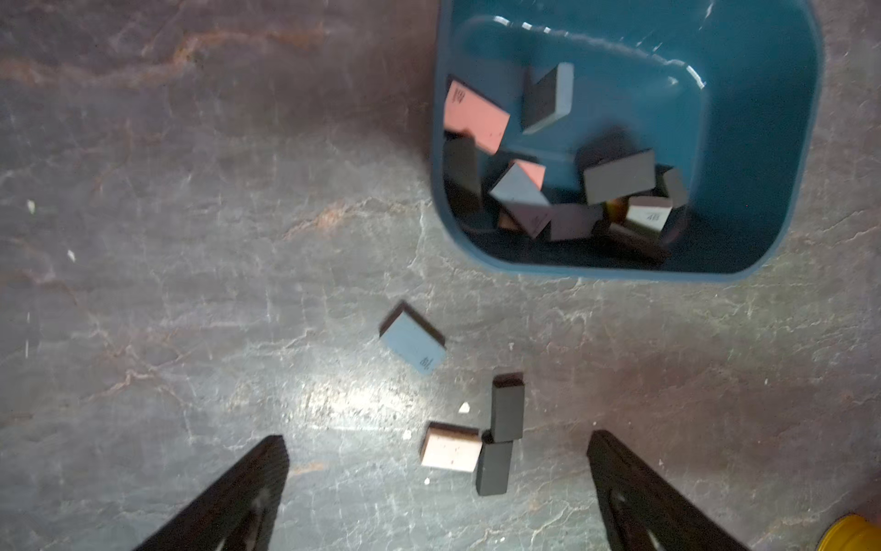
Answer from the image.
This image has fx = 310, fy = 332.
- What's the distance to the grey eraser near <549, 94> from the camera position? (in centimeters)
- Somewhere near 18.4 cm.
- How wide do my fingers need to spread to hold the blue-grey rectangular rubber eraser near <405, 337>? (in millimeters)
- About 25 mm.
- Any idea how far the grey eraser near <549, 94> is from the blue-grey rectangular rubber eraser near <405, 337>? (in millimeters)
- 170 mm or so.
